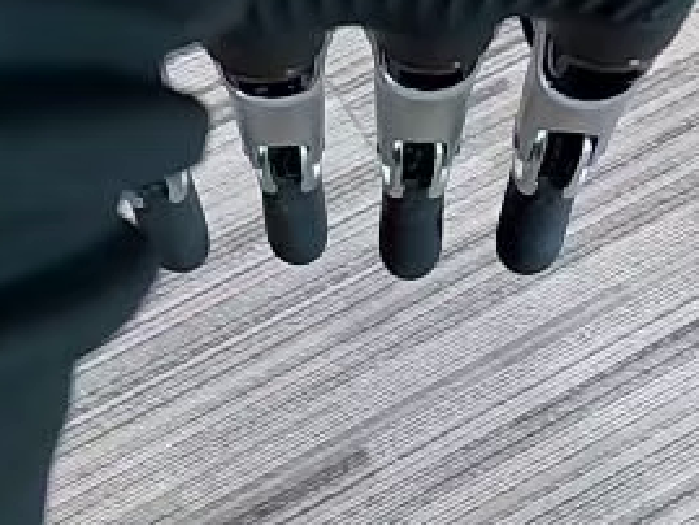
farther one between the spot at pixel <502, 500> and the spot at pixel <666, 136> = the spot at pixel <666, 136>
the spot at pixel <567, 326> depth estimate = 23.6 inches
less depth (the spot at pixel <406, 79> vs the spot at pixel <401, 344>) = the spot at pixel <406, 79>
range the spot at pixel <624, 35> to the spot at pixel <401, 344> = 19.2 inches
